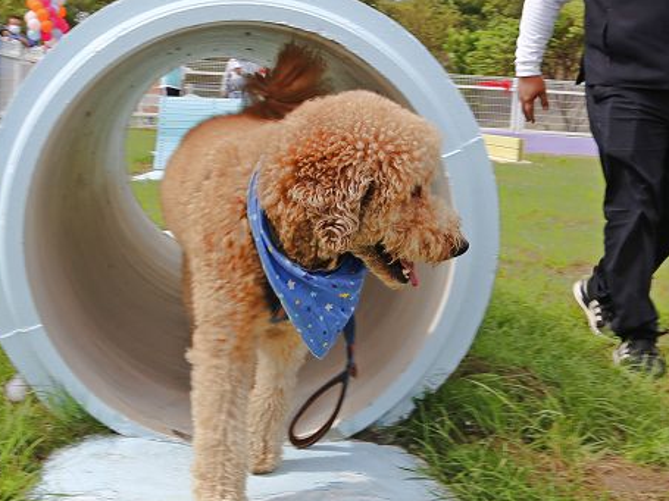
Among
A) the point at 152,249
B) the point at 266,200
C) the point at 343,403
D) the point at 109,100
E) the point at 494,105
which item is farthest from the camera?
the point at 494,105

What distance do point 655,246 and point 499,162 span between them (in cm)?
1236

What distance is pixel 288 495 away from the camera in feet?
9.39

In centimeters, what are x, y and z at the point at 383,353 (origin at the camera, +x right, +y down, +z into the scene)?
(18, 38, 372)

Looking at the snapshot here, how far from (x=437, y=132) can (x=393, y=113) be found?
0.19 metres

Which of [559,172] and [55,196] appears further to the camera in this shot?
[559,172]

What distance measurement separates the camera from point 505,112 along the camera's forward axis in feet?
76.5

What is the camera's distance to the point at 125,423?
308cm

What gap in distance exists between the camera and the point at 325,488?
2.90 meters

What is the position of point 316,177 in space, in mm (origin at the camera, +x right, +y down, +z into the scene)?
(-44, -179, 2391)

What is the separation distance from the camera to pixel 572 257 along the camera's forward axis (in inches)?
266

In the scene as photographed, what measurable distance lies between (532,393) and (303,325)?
1.31 metres

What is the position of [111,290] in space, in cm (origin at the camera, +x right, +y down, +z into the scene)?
(-107, 19, 471)

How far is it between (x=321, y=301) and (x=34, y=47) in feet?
58.4

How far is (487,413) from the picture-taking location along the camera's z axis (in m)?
3.33

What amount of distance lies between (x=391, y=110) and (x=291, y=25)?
0.59 metres

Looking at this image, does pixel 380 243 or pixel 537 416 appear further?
pixel 537 416

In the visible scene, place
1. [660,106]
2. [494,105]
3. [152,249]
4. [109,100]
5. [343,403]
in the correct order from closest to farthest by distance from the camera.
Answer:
[343,403], [660,106], [109,100], [152,249], [494,105]

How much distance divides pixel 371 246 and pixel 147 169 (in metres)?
9.28

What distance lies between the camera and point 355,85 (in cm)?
441

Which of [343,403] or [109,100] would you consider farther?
[109,100]

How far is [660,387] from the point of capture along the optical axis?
3.86 metres

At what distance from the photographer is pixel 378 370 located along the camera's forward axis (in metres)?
3.55
